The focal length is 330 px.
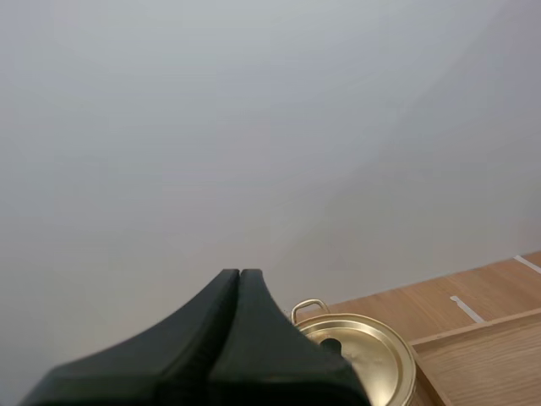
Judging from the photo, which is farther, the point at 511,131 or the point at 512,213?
the point at 512,213

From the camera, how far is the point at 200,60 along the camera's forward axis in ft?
1.40

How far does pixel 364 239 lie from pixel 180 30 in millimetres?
409

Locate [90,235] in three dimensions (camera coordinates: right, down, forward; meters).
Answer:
(-0.276, 0.050, 0.485)

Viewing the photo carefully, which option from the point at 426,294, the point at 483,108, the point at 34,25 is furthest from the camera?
the point at 426,294

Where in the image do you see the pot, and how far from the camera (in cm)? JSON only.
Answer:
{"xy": [364, 350], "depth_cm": 37.5}

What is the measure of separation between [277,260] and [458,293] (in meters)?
0.30

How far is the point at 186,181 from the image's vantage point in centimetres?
47.8

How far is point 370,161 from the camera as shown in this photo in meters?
0.51

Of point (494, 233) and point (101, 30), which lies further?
point (494, 233)

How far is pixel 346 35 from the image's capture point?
0.44 metres

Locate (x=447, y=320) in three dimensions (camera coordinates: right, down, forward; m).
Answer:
(0.256, 0.177, 0.487)

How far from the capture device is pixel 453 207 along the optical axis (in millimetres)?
548

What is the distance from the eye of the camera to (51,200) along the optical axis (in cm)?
45.9

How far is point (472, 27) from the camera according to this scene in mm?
461

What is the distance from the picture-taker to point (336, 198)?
518 mm

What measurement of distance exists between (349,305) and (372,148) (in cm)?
26.9

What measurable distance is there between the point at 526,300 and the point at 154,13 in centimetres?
65.5
